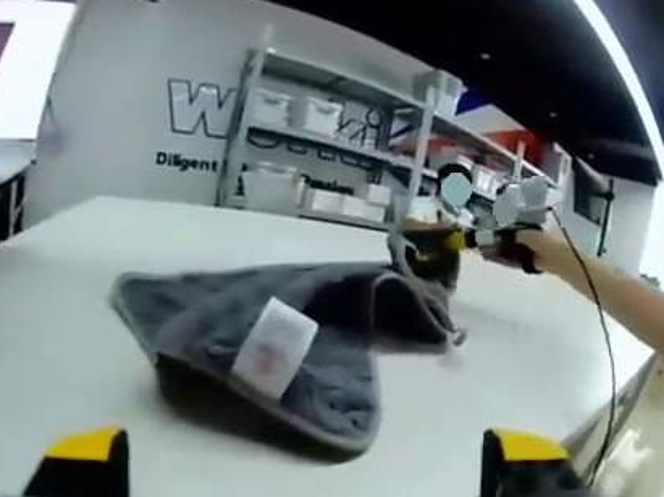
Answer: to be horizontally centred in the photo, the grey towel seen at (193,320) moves right.
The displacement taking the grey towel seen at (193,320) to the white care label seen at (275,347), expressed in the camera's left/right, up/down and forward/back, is 6 centimeters to the right, 1 centimeter down and 4 centimeters back.
